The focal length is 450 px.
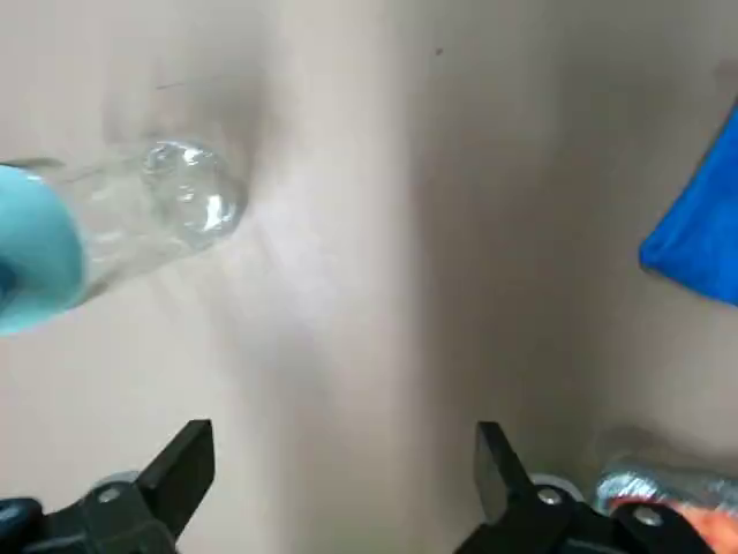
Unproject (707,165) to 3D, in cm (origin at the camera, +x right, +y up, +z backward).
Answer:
(21.9, 7.7, -28.8)

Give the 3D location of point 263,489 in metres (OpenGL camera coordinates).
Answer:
(-0.100, -0.192, -0.415)

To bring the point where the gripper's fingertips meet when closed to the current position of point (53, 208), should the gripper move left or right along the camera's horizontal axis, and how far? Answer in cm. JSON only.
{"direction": "left", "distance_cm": 11.9}

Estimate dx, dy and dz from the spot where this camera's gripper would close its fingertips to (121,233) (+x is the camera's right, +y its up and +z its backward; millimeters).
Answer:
(-126, 77, -83)

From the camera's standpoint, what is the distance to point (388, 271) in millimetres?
334

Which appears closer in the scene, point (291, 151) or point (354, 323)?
point (291, 151)

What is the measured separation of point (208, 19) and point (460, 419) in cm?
34.7

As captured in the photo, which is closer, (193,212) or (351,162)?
(351,162)

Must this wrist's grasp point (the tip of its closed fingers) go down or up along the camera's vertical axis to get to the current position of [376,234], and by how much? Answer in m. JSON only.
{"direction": "up", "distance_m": 0.086}

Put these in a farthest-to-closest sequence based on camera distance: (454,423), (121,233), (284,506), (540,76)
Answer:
(284,506), (454,423), (540,76), (121,233)

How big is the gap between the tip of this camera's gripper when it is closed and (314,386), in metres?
0.223

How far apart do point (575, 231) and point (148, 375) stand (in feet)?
1.193

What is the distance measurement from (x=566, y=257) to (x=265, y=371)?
251mm

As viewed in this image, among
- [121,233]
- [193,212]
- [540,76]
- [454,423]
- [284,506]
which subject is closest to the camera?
[121,233]

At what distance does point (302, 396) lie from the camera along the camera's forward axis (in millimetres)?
377

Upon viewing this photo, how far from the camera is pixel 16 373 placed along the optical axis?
40.0 centimetres

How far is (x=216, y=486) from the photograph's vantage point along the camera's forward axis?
0.419 metres

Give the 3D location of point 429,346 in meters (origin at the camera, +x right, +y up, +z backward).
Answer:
(0.046, -0.050, -0.351)

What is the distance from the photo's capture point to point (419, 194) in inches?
12.34

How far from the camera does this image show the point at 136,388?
1.285ft

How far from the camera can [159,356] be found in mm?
378

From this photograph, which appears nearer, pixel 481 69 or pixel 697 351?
pixel 481 69

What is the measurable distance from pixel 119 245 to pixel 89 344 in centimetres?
19.9

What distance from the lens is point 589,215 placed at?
1.005 ft

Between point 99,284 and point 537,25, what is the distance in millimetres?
287

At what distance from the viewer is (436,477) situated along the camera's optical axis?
391 millimetres

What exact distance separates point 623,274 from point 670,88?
12.2 centimetres
